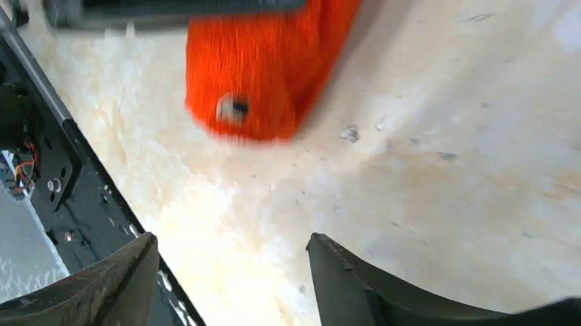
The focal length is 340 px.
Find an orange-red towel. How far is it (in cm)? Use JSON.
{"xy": [263, 57], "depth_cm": 13.3}
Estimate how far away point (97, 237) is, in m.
0.304
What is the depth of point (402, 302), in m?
0.074
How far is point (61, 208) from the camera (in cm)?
32.9
